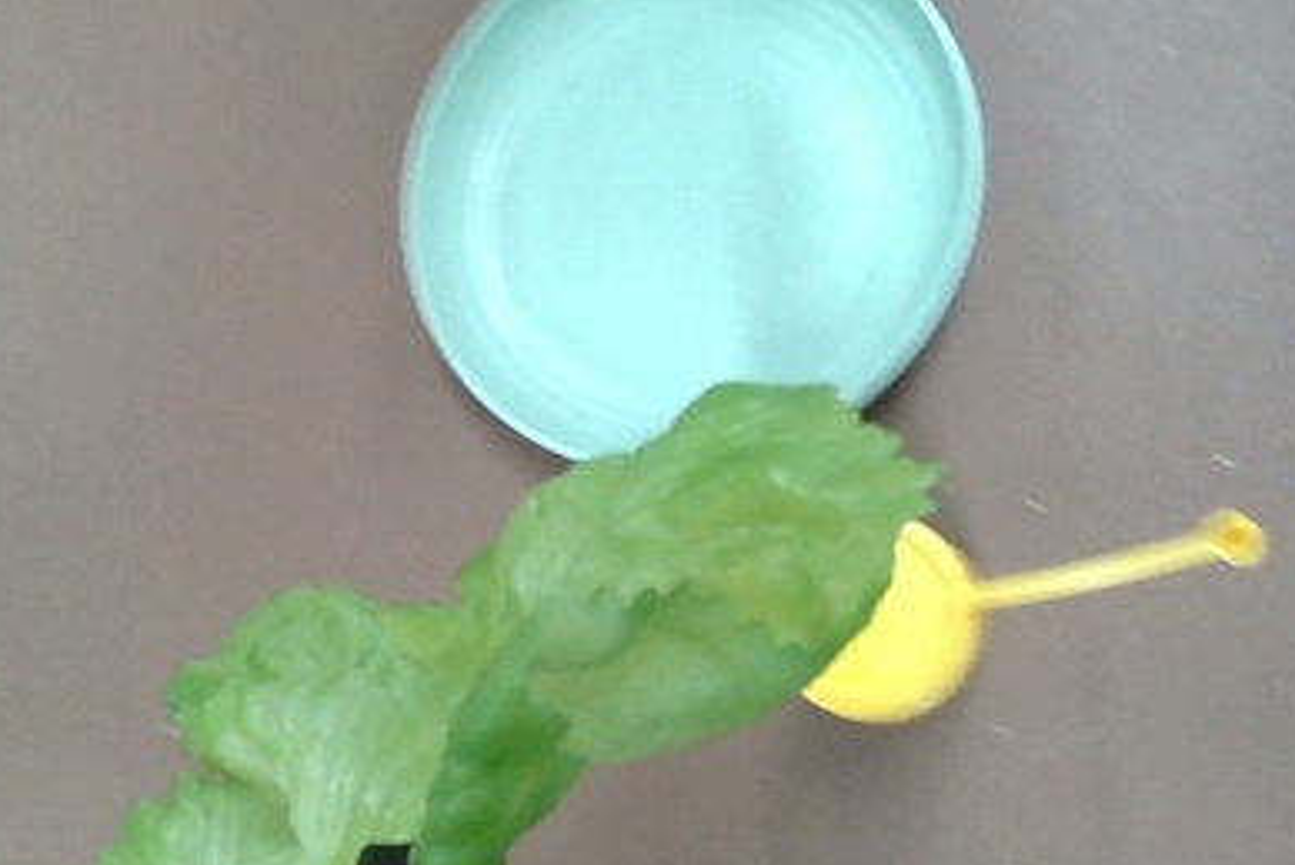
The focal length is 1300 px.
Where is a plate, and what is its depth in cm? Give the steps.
Position in the image: (695, 158)
Edge pixels: (400, 225), (976, 109)
Size in pixels = sqrt((976 - 400)^2 + (225 - 109)^2) = 588 px
Real size ≈ 20.1 cm
Depth = focal length * real size / size in pixels = 1300 * 20.1 / 588 = 44.4 cm
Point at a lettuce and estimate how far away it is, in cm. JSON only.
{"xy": [682, 582], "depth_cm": 15.9}
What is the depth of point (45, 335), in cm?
56.2
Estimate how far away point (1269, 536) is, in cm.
38.5
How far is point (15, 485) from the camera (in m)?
0.560
